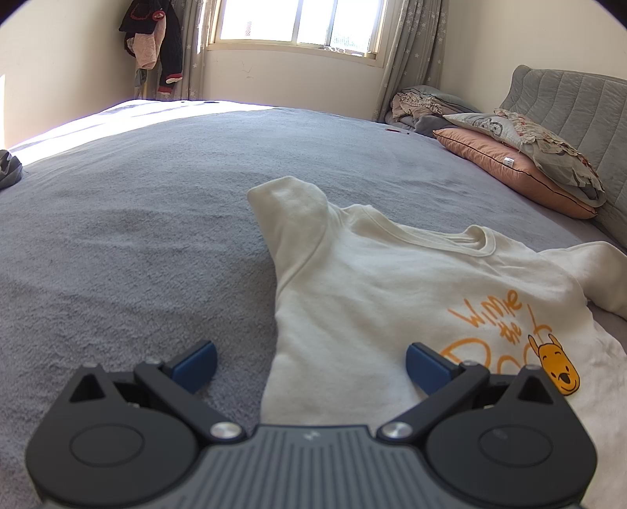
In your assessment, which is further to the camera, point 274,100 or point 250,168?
point 274,100

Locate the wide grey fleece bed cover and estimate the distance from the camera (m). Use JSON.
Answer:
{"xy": [156, 235], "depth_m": 0.213}

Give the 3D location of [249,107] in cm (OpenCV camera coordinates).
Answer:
(-28.2, -75.4, 113.0)

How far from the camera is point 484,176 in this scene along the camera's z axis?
2.366 feet

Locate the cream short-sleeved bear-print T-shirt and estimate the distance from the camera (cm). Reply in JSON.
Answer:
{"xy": [372, 297], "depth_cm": 17.3}

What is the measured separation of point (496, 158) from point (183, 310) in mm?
917

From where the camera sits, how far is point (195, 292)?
173 millimetres

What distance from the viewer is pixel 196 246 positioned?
0.21m

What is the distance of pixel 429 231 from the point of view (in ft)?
0.94

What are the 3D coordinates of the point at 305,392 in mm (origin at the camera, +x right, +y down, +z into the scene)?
(-3, 48, 114)

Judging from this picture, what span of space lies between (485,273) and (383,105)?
2.27 metres

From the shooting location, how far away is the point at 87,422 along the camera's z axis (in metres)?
0.05

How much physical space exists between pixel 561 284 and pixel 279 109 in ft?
4.34

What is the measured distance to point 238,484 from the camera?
4.3 cm

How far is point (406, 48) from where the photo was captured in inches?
66.53

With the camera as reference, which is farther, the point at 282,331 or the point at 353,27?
the point at 353,27

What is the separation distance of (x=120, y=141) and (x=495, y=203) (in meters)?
0.79

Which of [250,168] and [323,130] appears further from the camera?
[323,130]

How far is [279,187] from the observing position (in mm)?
218
